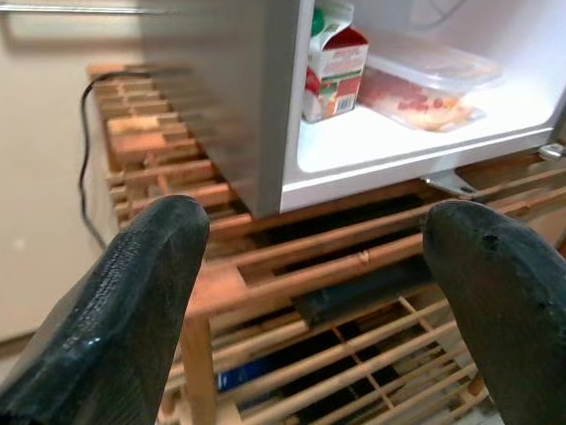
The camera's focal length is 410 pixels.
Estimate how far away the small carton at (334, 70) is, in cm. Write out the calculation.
Actual span: about 10.3 cm
Edges: (328, 116), (345, 4)
Apparent span = sqrt((345 - 328)^2 + (116 - 4)^2) = 113 px
Distance from the camera = focal length * actual span / apparent span = 410 * 10.3 / 113 = 37.4 cm
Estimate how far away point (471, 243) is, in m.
0.082
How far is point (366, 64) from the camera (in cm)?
41.7
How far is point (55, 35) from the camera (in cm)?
55.3
